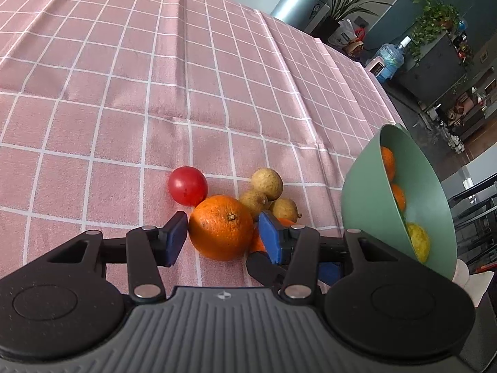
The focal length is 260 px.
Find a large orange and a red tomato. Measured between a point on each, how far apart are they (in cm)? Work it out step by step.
Large orange: at (221, 228), depth ~ 14.0 cm
Red tomato: at (187, 185), depth ~ 16.8 cm
Gap across the image ~ 3.1 cm
Depth gap = 16.8 - 14.0 = 2.8 cm
Total distance = sqrt(gap across the image**2 + depth gap**2) = sqrt(3.1**2 + 2.8**2) = 4.2 cm
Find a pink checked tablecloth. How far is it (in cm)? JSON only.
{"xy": [84, 80], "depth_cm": 19.6}
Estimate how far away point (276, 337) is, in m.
0.044
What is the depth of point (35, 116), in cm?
15.7
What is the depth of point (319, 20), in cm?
167.3
